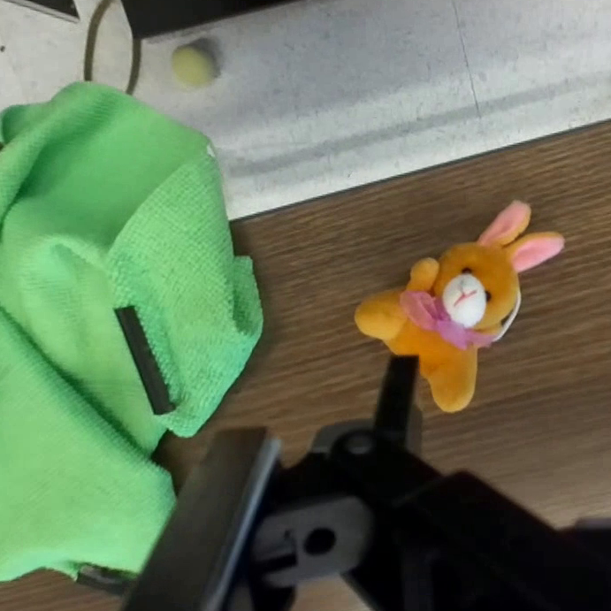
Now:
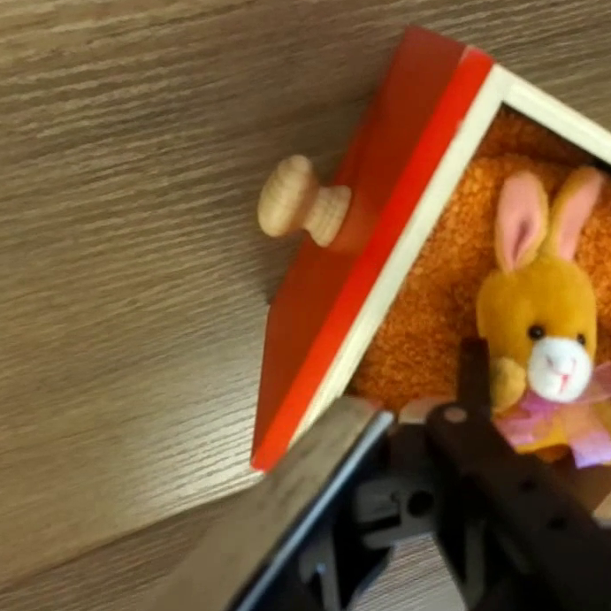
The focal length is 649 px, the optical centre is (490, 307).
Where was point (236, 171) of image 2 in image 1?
out of view
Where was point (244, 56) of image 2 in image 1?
out of view
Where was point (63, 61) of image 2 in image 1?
[605, 380]
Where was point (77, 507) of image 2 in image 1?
out of view
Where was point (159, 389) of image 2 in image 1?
hidden
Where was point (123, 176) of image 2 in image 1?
out of view
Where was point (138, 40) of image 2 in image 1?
out of view
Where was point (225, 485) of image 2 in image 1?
out of view
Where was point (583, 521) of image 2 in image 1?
on the gripper
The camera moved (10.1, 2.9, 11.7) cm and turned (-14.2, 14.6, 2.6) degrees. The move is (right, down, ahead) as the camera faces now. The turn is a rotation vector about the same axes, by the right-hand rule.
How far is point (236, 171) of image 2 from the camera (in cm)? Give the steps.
Same point in image 1: out of view, so can't triangulate
Estimated depth: about 22.1 cm
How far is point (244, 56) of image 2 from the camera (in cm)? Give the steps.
Same point in image 1: out of view, so can't triangulate
Estimated depth: about 20.4 cm
